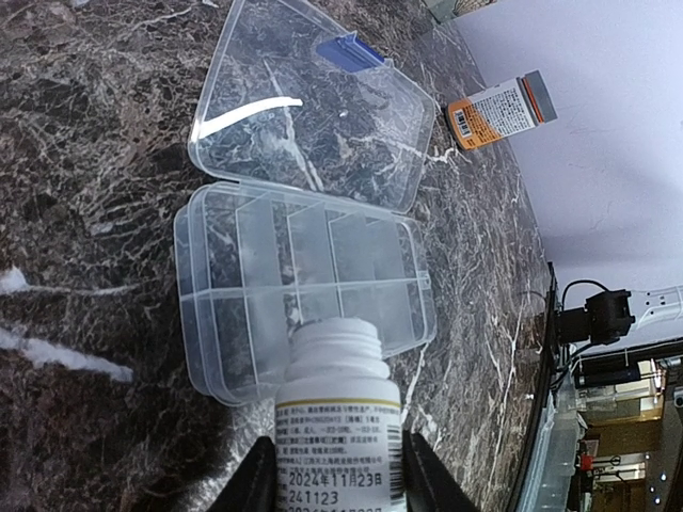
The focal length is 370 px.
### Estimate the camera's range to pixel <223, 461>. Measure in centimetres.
10.1

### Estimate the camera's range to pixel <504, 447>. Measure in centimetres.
29.5

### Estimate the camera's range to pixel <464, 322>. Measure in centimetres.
26.2

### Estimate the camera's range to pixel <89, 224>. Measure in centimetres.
8.6

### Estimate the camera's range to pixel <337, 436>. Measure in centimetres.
7.4

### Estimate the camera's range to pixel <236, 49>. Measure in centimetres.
14.2

